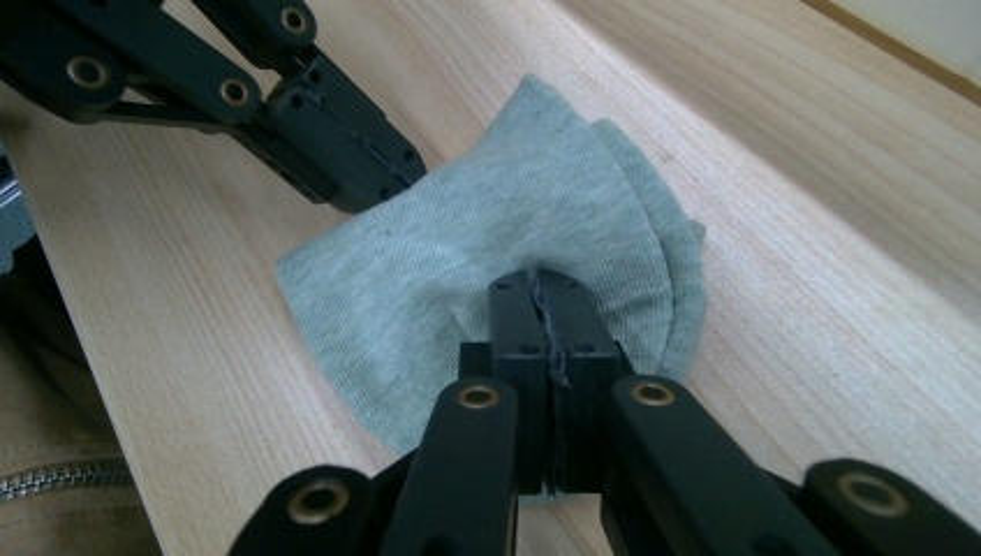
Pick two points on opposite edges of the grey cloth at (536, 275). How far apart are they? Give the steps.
True span ≈ 7.5 cm
Edges: (355, 410), (663, 182)
Span in pixels = √((663 − 355)² + (410 − 182)²) = 383 px
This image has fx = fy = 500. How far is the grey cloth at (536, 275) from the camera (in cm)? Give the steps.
Depth = focal length × true span / span in pixels = 500 × 7.5 / 383 = 9.8 cm
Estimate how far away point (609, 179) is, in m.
0.089
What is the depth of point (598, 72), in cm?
14.2
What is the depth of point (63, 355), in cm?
20.1
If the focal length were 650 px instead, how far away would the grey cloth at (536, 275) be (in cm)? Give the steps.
Depth = focal length × true span / span in pixels = 650 × 7.5 / 383 = 12.7 cm
